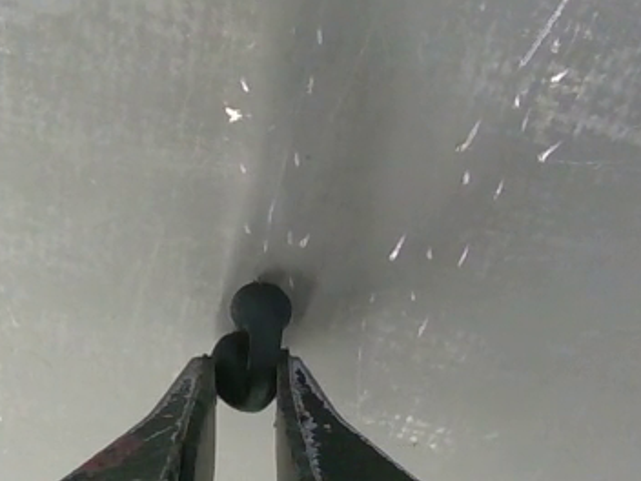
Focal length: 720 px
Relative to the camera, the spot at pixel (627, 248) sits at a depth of 5.5 inches.
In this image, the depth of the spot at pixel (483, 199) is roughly 5.4 inches.
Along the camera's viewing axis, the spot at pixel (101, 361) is 6.5 inches out.
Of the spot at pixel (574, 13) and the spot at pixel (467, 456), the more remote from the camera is the spot at pixel (467, 456).
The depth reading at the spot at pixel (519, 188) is 5.3 inches.
